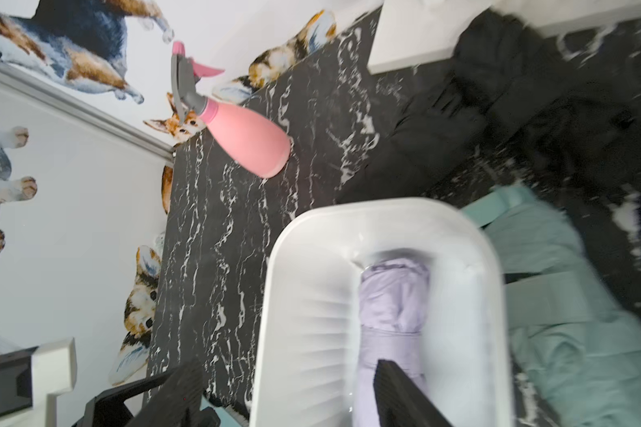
[INFO] fingers to the teal umbrella located at column 568, row 330 forward along the gripper's axis: 0.066 m
[INFO] the teal umbrella located at column 568, row 330 side relative to gripper (left/right): right
